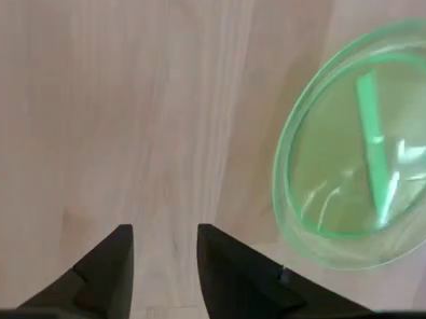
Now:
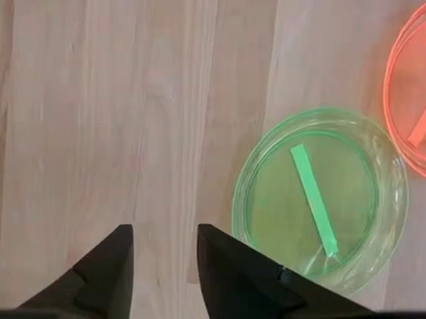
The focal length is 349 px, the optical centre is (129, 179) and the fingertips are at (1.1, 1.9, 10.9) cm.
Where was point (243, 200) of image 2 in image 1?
[289, 144]
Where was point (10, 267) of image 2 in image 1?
out of view
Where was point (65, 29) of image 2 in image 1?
out of view
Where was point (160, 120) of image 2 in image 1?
[187, 32]
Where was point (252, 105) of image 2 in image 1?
[315, 13]
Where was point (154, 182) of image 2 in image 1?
[176, 120]
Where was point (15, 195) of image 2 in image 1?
out of view
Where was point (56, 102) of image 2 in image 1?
[42, 8]
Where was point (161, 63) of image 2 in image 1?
out of view
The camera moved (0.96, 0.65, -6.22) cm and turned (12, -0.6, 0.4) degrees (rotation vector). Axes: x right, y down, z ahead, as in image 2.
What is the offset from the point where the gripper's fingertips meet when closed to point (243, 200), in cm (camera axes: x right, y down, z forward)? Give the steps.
Same point in image 1: (289, 144)
Lens distortion: small
Without the rotation = (289, 144) rotated by (-12, 0.6, -0.4) degrees = (294, 216)
Shift in x = 294 - 243 = 51 px
Pixels from centre = 294 - 129 = 165 px
Depth = (focal length * move right - pixels from centre * move ahead) / shift = (349 * 0.96 - 165 * (-6.22)) / 51 = (335.04 - (-1026.3)) / 51 = 1361.34 / 51 = 26.7 cm
Right of the camera = (x - centre x) * depth / focal length = (243 - 129) * 26.7 / 349 = 8.7 cm
Down from the camera = (y - centre y) * depth / focal length = (200 - 179) * 26.7 / 349 = 1.6 cm
Offset = (right, down, depth) - fingertips = (8.7, 1.6, 26.7) - (1.1, 1.9, 10.9) = (7.6, -0.3, 15.8) cm
If I closed now, would that point be between the fingertips? no
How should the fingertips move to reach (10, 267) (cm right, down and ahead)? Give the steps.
Same point in image 1: out of view, so can't triangulate
Depth by eye: about 24.3 cm
Right of the camera = (x - centre x) * depth / focal length = (10 - 129) * 24.3 / 349 = -8.3 cm
Down from the camera = (y - centre y) * depth / focal length = (267 - 179) * 24.3 / 349 = 6.1 cm
Offset = (right, down, depth) - fingertips = (-8.3, 6.1, 24.3) - (1.1, 1.9, 10.9) = (-9.4, 4.2, 13.4) cm
If I closed now, would that point be between the fingertips? no
